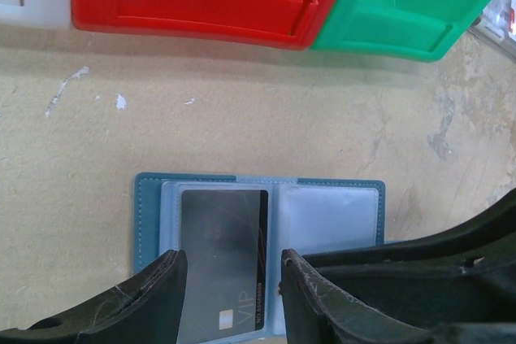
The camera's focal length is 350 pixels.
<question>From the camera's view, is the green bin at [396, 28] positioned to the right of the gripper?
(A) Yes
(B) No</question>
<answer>A</answer>
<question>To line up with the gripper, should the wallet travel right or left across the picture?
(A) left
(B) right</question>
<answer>B</answer>
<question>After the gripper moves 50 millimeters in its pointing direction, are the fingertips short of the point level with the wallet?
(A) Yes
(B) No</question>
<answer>B</answer>
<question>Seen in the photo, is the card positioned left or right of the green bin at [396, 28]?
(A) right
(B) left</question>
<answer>B</answer>
